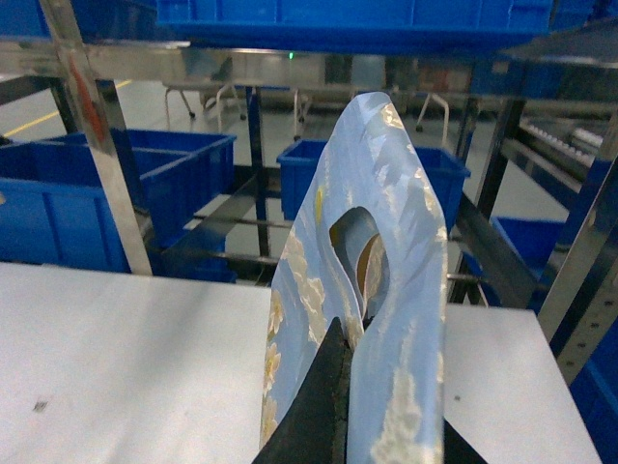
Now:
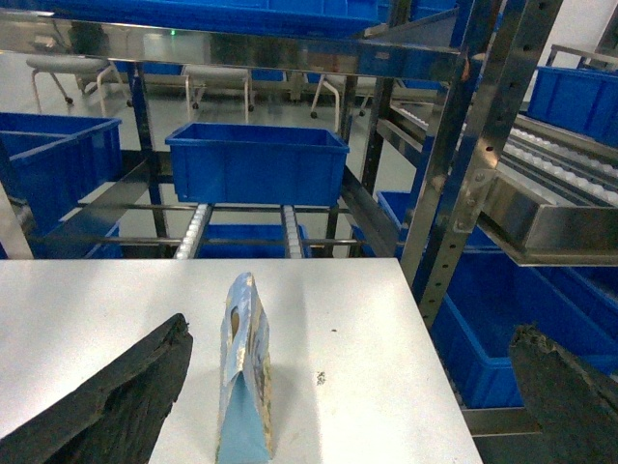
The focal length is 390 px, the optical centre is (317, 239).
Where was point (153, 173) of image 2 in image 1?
[261, 188]
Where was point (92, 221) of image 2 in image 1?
[203, 235]
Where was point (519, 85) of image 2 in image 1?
out of view
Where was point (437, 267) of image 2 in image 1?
[584, 325]
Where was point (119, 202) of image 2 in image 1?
[229, 216]
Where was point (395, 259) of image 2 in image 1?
[531, 313]
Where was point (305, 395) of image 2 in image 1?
out of view
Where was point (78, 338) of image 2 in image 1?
[184, 367]
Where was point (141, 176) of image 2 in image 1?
[250, 191]
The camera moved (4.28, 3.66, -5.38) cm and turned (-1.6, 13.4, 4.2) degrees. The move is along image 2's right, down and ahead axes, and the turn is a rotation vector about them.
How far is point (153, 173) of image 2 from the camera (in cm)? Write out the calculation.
Same point in image 1: (261, 188)
Lens distortion: small
Without the rotation = (261, 188) rotated by (1.6, -13.4, -4.2) degrees = (158, 181)
Disparity in y = 181 - 173 = 8 px, too small to triangulate
Depth ~ 127.4 cm
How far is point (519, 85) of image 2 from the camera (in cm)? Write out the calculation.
Same point in image 1: out of view, so can't triangulate
Depth ~ 54.7 cm
